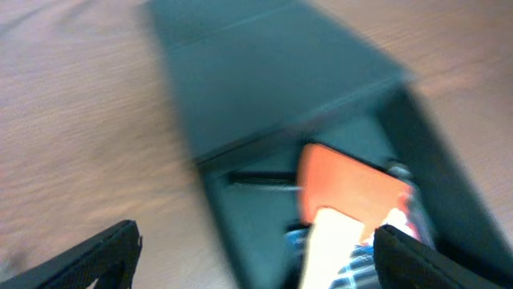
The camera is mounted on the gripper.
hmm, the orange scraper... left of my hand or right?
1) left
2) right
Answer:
2
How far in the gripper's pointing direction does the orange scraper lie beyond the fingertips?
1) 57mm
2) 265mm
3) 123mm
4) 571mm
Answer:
3
